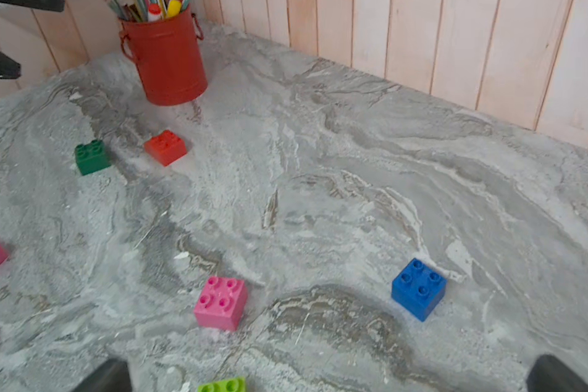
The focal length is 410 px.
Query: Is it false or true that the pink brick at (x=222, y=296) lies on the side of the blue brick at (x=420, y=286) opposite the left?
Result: false
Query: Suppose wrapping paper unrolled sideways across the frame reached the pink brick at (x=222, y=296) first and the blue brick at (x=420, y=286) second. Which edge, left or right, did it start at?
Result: left
